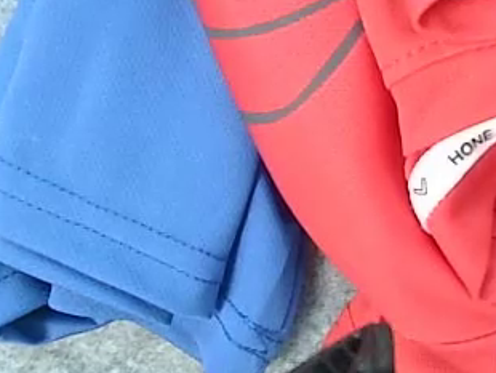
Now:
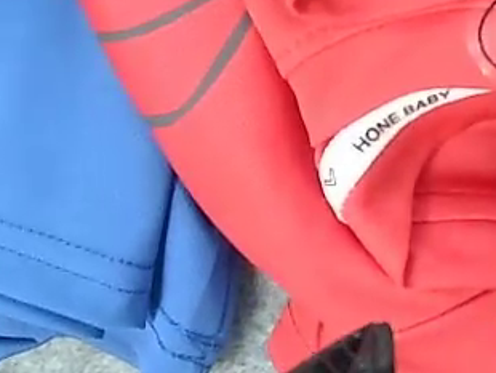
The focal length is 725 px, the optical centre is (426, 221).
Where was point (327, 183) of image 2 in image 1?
[417, 192]
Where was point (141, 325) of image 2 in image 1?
[209, 315]
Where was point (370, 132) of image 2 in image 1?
[464, 146]
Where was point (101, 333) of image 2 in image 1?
[170, 319]
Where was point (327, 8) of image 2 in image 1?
[443, 25]
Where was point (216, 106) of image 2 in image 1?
[319, 109]
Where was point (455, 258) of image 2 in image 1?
out of view
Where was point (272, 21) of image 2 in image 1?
[386, 33]
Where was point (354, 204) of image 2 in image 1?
[441, 214]
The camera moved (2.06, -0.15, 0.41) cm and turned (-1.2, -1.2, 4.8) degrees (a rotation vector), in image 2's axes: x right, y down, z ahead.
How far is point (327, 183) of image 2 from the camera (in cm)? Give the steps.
Match in image 1: (417, 192)
Lens distortion: small
With the camera's turn undone = (417, 192) rotated by (1.2, 1.2, -4.8) degrees = (429, 177)
Disparity in x = 429 − 327 = 102 px
Pixels from centre = 429 − 426 = 3 px
Depth = (focal length × move right − pixels from centre × move ahead) / disparity = (725 × 2.06 − 3 × 0.41) / 102 = (1493.5 − 1.23) / 102 = 1492.27 / 102 = 14.6 cm
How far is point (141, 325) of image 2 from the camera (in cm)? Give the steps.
Match in image 1: (209, 315)
Lens distortion: small
With the camera's turn undone = (209, 315) rotated by (1.2, 1.2, -4.8) degrees = (234, 316)
Disparity in x = 234 − 141 = 93 px
Pixels from centre = 234 − 426 = -192 px
Depth = (focal length × move right − pixels from centre × move ahead) / disparity = (725 × 2.06 − (-192) × 0.41) / 93 = (1493.5 − (-78.72)) / 93 = 1572.22 / 93 = 16.9 cm
